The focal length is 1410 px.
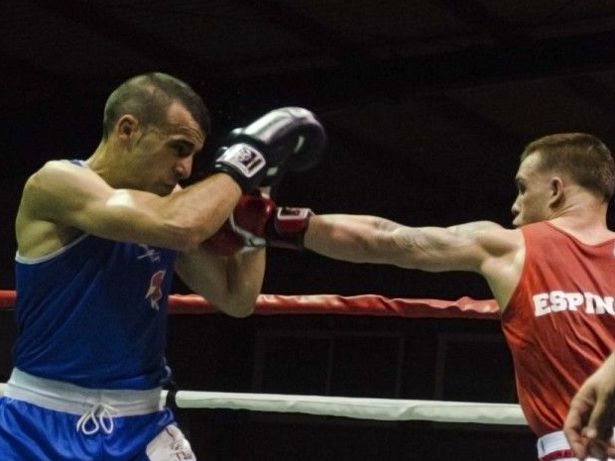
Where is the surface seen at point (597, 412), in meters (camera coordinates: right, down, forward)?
(0.36, 0.23, 1.73)

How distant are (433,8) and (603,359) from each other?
7547 millimetres

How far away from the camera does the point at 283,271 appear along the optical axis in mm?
15890

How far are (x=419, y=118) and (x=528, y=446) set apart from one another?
349cm

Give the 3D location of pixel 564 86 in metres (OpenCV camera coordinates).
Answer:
(2.03, -1.14, 11.10)

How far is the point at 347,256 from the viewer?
2.84m

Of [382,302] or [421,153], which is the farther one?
[421,153]

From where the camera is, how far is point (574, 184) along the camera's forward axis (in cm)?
284

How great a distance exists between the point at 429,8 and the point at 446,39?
0.65m

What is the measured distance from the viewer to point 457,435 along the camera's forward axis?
47.3 ft

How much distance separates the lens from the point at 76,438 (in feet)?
8.16

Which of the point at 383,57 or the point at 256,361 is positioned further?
the point at 256,361

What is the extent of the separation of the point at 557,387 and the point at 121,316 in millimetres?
809

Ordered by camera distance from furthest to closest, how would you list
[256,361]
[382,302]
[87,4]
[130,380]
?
[256,361] > [87,4] > [382,302] > [130,380]

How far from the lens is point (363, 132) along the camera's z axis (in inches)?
511

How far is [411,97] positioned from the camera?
35.3 ft

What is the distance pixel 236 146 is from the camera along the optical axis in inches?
105

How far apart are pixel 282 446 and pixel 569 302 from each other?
12.8 metres

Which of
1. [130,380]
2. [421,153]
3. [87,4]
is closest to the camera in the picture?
[130,380]

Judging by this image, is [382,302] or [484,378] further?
[484,378]

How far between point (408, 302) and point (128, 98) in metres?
0.74

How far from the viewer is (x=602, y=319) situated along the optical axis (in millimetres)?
2583

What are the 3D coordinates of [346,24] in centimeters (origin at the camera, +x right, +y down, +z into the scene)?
(29, -150, 1031)
